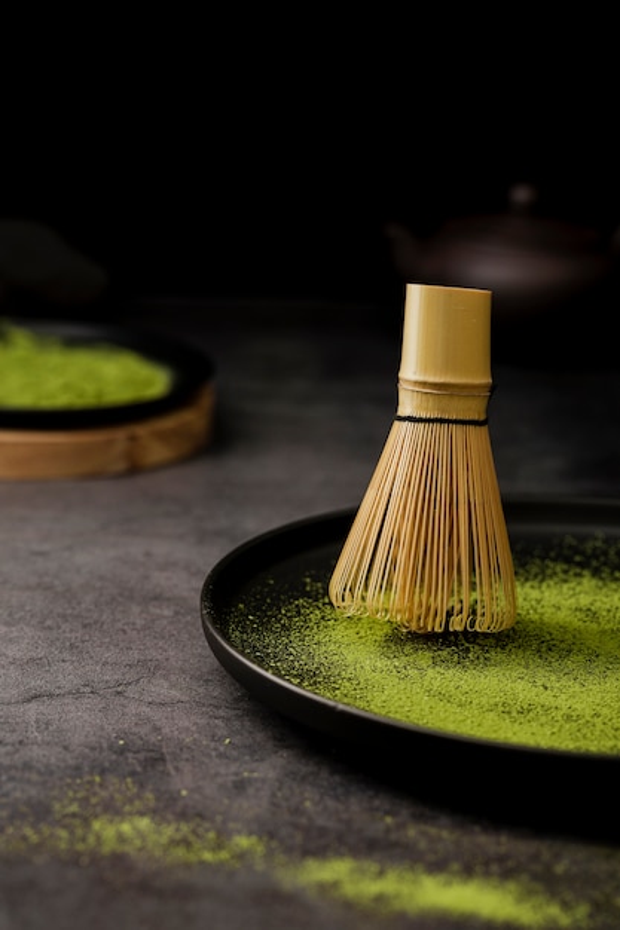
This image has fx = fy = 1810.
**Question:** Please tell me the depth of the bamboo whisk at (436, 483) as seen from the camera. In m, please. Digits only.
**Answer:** 0.559

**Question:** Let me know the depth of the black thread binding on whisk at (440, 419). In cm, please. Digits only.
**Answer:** 55.9

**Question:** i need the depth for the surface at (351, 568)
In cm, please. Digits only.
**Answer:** 57.1

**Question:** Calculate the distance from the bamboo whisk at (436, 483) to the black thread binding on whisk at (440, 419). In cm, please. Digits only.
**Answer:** 2.0

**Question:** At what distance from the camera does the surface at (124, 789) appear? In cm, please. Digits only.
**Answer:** 51.6

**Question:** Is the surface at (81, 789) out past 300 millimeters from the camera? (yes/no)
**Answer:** yes

